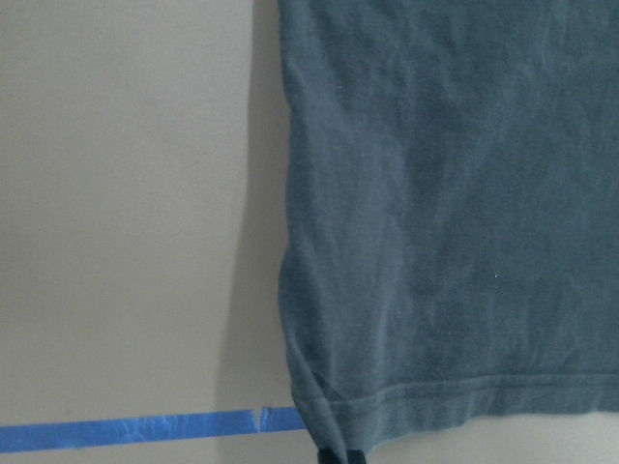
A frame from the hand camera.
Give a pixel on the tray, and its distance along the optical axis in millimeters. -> no tray in view
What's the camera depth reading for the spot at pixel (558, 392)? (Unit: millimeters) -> 226 mm
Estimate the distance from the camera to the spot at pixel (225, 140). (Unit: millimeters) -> 177 mm
